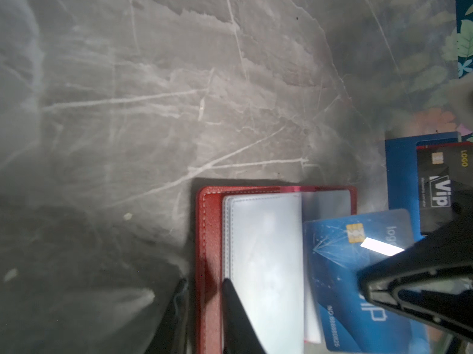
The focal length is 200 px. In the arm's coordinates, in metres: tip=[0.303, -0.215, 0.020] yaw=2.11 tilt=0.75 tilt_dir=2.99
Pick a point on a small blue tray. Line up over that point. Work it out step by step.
Small blue tray: at (400, 181)
Going straight down, the gripper lands at: (207, 285)
Error right in the image ≈ 0.237 m
Error up in the image ≈ 0.053 m
Image right, in the arm's axes = (cos(yaw), sin(yaw)) = (cos(2.11), sin(2.11)) = (-0.513, 0.858)
Image up, in the arm's axes = (-sin(yaw), cos(yaw)) = (-0.858, -0.513)
Move = error right × image right + error up × image up = 0.237 × (-0.513, 0.858) + 0.053 × (-0.858, -0.513) = (-0.167, 0.176) m
Goal = tip + move = (0.303, -0.215) + (-0.167, 0.176) = (0.136, -0.039) m
Length of the move = √((-0.167)² + 0.176²) = 0.243 m
Already lined up (within 0.02 m)? 0.243 ≥ 0.02, so no
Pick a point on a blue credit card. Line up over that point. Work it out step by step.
Blue credit card: at (345, 274)
Going straight down, the gripper lands at: (207, 285)
Error right in the image ≈ 0.084 m
Error up in the image ≈ -0.005 m, ignoring height (the point only appears above the landing spot because of the viewpoint)
Image right, in the arm's axes = (cos(yaw), sin(yaw)) = (cos(2.11), sin(2.11)) = (-0.513, 0.858)
Image up, in the arm's axes = (-sin(yaw), cos(yaw)) = (-0.858, -0.513)
Move = error right × image right + error up × image up = 0.084 × (-0.513, 0.858) + (-0.005) × (-0.858, -0.513) = (-0.039, 0.075) m
Goal = tip + move = (0.303, -0.215) + (-0.039, 0.075) = (0.264, -0.140) m
Length of the move = √((-0.039)² + 0.075²) = 0.085 m
Already lined up (within 0.02 m)? 0.085 ≥ 0.02, so no
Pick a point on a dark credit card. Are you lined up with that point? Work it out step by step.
Dark credit card: at (441, 187)
Going straight down, the gripper lands at: (207, 285)
Error right in the image ≈ 0.257 m
Error up in the image ≈ 0.047 m
Image right, in the arm's axes = (cos(yaw), sin(yaw)) = (cos(2.11), sin(2.11)) = (-0.513, 0.858)
Image up, in the arm's axes = (-sin(yaw), cos(yaw)) = (-0.858, -0.513)
Move = error right × image right + error up × image up = 0.257 × (-0.513, 0.858) + 0.047 × (-0.858, -0.513) = (-0.172, 0.196) m
Goal = tip + move = (0.303, -0.215) + (-0.172, 0.196) = (0.131, -0.019) m
Length of the move = √((-0.172)² + 0.196²) = 0.261 m
Lined up (within 0.02 m)? 0.261 ≥ 0.02, so no
